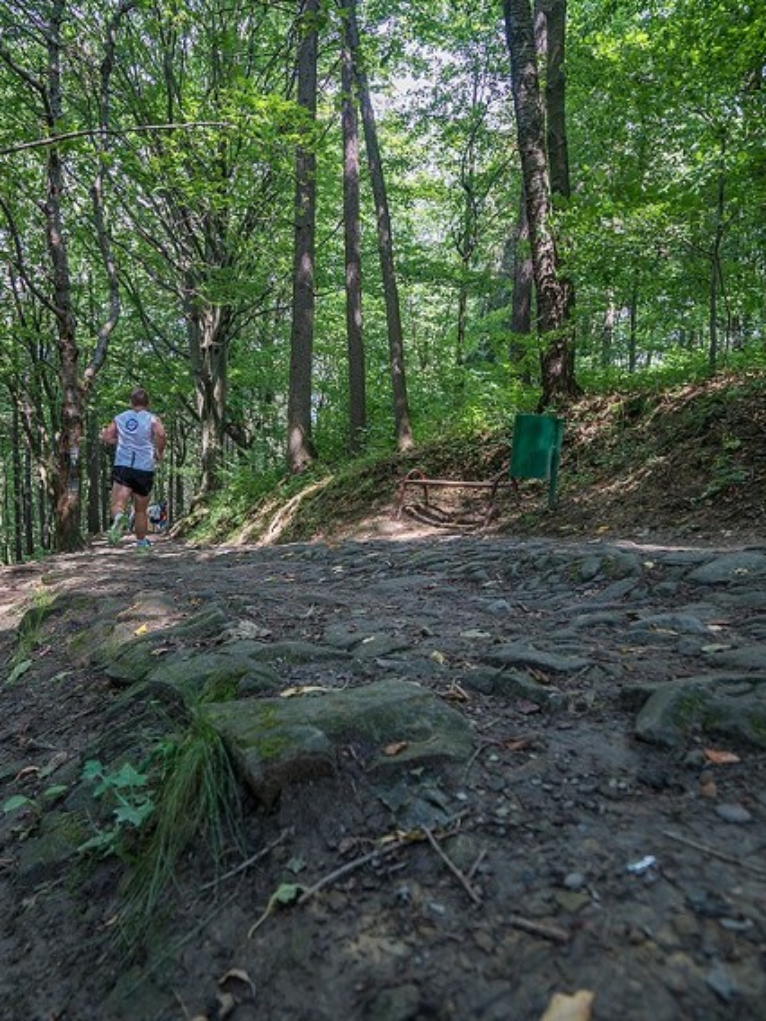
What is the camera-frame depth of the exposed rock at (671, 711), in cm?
210.0
